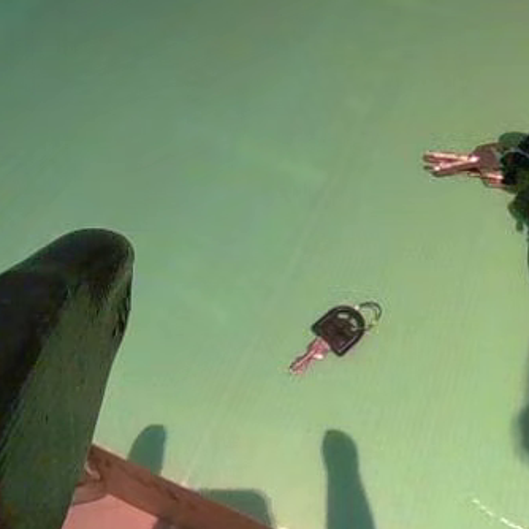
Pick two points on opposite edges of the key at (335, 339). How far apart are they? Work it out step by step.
Real span ~ 2.0 cm
Endpoints: (317, 321), (347, 351)
Span in the image = sqrt((347 - 317)**2 + (351 - 321)**2) = 42 px
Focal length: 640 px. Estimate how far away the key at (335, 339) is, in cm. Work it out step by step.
Depth = focal length * real span / span in the image = 640 * 2.0 / 42 = 30.5 cm
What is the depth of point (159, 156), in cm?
37.2
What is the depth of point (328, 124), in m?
0.39
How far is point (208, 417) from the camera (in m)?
0.28
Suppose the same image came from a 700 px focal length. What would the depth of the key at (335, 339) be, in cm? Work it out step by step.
Depth = focal length * real span / span in the image = 700 * 2.0 / 42 = 33.3 cm
